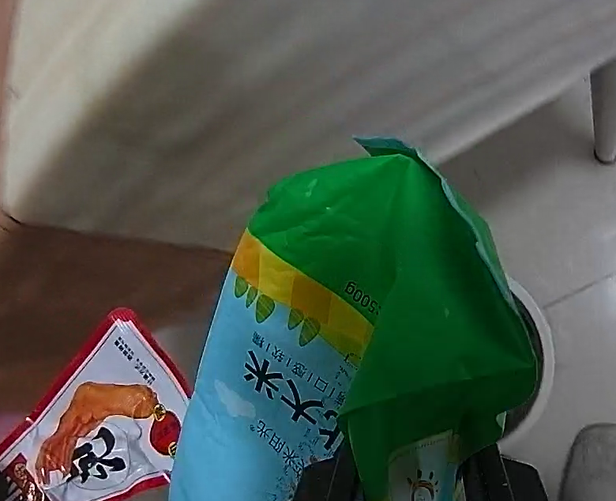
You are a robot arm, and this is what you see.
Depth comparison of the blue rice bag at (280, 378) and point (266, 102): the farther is point (266, 102).
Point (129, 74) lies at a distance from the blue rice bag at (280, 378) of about 161 mm.
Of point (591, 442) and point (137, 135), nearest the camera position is point (137, 135).
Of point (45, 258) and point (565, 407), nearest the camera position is point (45, 258).
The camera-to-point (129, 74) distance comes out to 202 mm.
